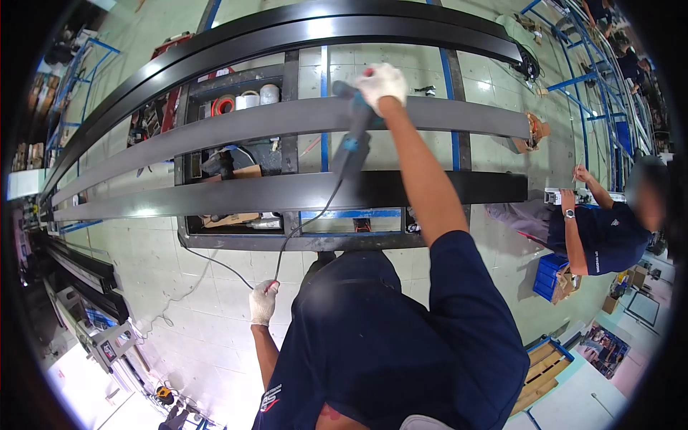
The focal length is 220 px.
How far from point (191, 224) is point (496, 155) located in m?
1.978

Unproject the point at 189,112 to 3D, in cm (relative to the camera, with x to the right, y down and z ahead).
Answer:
(-61.0, -39.9, 63.7)

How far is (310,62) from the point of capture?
1264 millimetres

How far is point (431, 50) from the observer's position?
1225 mm

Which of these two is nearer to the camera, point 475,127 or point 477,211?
point 475,127

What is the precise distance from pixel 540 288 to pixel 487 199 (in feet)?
6.396

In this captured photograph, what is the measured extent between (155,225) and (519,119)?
250.8 centimetres

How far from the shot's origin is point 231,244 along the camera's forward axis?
694 mm

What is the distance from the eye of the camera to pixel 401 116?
39.1cm

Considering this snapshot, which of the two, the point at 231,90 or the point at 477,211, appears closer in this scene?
the point at 231,90

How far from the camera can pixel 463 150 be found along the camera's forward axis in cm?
65.1

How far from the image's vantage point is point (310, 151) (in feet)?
4.494

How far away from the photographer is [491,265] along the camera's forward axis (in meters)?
1.516

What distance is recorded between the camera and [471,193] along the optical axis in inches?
23.28

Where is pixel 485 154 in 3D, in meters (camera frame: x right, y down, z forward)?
(1.087, -0.460, 1.391)

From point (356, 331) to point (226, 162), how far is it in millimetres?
728

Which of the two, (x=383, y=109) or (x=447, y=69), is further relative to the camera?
(x=447, y=69)

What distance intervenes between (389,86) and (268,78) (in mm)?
467

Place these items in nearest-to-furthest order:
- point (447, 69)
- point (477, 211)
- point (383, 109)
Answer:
point (383, 109)
point (447, 69)
point (477, 211)

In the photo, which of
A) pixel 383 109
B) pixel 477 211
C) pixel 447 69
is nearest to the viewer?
pixel 383 109

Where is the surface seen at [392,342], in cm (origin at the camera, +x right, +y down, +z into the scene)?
(6.0, 15.8, 23.5)

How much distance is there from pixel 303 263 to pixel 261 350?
3.404 ft

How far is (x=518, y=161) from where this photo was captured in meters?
1.392
